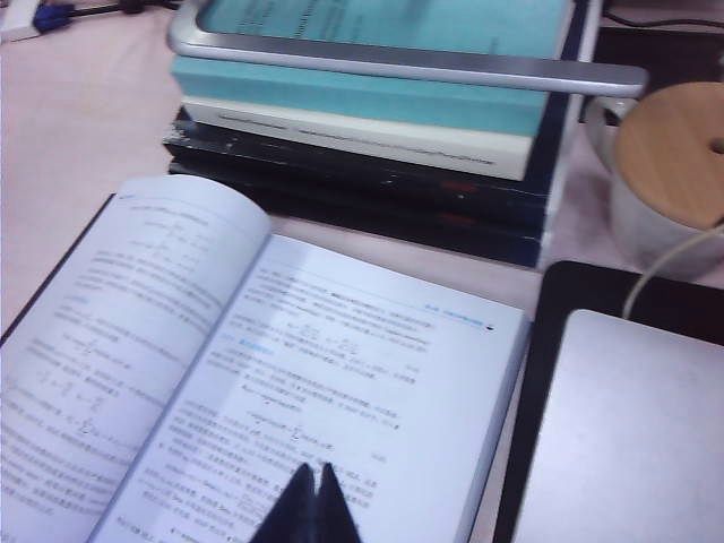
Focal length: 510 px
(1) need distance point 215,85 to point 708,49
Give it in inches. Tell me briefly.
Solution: My estimate is 15.0 inches.
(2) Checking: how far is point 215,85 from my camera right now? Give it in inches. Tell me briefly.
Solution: About 14.2 inches.
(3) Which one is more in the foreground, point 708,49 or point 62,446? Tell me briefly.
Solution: Looks like point 62,446.
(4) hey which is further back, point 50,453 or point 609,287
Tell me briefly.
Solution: Point 609,287 lies farther out.
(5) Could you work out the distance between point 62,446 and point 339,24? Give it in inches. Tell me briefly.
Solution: Approximately 12.1 inches.
